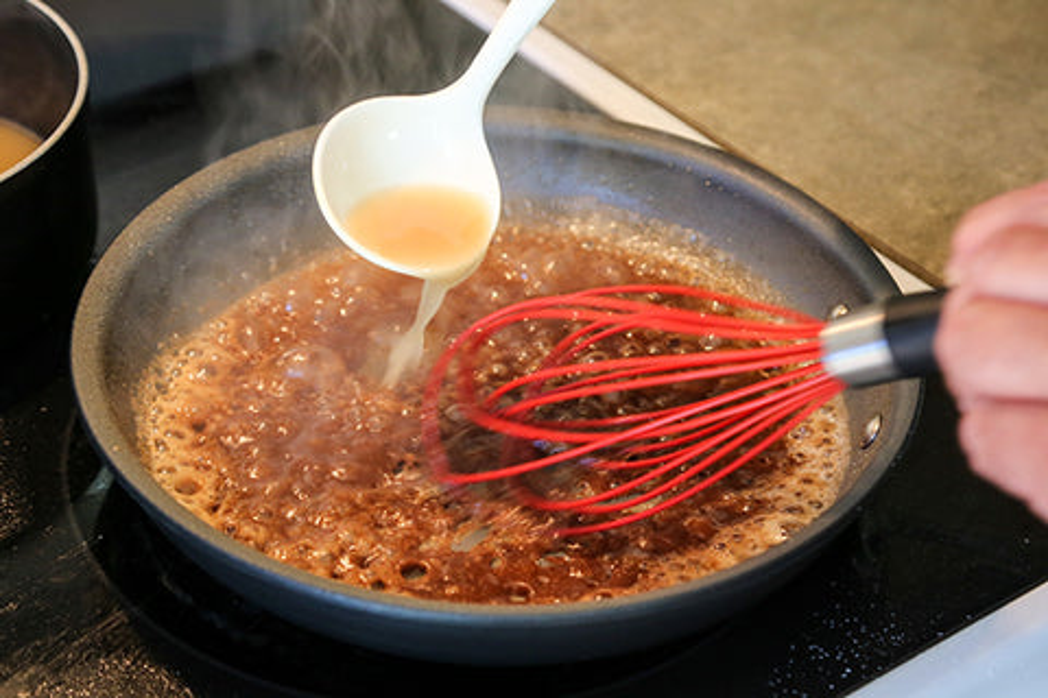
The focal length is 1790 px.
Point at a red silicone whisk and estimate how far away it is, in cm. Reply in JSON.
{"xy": [623, 369], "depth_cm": 64.8}
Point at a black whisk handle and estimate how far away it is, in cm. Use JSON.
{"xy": [883, 341], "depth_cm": 49.1}
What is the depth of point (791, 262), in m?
0.666
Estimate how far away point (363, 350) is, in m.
0.656
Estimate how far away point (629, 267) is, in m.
0.702
